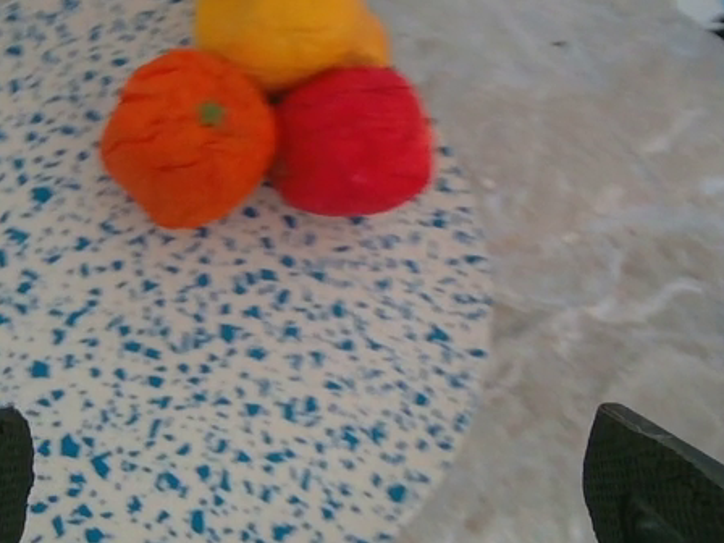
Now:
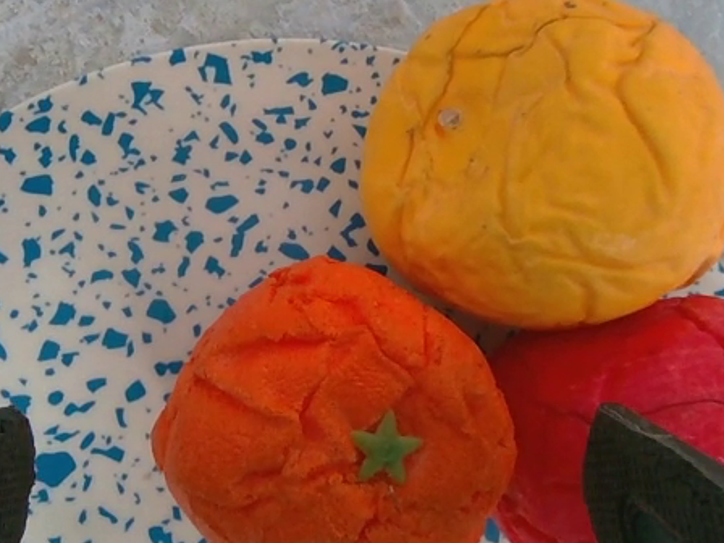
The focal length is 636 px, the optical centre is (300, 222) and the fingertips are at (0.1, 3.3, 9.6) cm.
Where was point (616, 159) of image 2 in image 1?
out of view
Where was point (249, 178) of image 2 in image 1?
[134, 48]
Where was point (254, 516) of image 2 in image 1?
[153, 142]
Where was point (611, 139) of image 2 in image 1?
out of view
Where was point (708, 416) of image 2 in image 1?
[355, 95]
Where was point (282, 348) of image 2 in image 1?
[157, 73]
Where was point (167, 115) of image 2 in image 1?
[84, 14]
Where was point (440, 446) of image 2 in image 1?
[236, 111]
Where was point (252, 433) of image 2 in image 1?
[148, 106]
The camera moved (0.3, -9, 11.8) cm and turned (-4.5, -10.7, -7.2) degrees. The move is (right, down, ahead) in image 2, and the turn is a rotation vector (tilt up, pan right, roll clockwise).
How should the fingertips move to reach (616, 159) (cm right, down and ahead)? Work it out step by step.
Match in image 1: out of view, so can't triangulate
Depth ≈ 9.7 cm
Right of the camera = (x - centre x) * depth / focal length = (616 - 300) * 9.7 / 636 = 4.8 cm
Down from the camera = (y - centre y) * depth / focal length = (159 - 222) * 9.7 / 636 = -1.0 cm
Offset = (right, down, depth) - fingertips = (4.8, -1.0, 9.7) - (0.1, 3.3, 9.6) = (4.7, -4.3, 0.1) cm
Between the fingers? no
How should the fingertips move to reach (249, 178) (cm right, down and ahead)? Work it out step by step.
Match in image 1: (134, 48)
Lens distortion: small
Without the rotation = (134, 48) rotated by (4.5, 10.7, 7.2) degrees = (279, -14)
Parallax in y = -14 - 178 = -192 px
Pixels from centre = -14 - 222 = -236 px
Depth = (focal length * move down - pixels from centre * move ahead) / parallax = (636 * (-9) - (-236) * 11.8) / (-192) = (-5724 - (-2784.8)) / (-192) = -2939.2 / (-192) = 15.3 cm
Right of the camera = (x - centre x) * depth / focal length = (249 - 300) * 15.3 / 636 = -1.2 cm
Down from the camera = (y - centre y) * depth / focal length = (178 - 222) * 15.3 / 636 = -1.1 cm
Offset = (right, down, depth) - fingertips = (-1.2, -1.1, 15.3) - (0.1, 3.3, 9.6) = (-1.3, -4.4, 5.7) cm
Between the fingers? no
